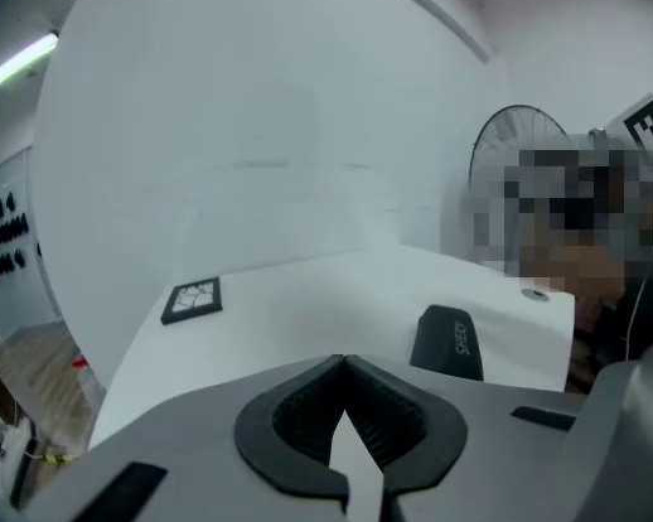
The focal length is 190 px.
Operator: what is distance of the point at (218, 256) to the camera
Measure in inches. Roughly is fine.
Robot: 19 inches
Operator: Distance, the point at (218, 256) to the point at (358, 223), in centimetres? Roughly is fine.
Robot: 45 centimetres
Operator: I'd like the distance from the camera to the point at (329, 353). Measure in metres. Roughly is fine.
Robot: 0.22 metres
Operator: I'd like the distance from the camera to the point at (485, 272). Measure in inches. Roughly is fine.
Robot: 16 inches
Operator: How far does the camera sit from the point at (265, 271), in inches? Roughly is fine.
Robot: 20 inches
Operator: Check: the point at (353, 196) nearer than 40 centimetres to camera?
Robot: No
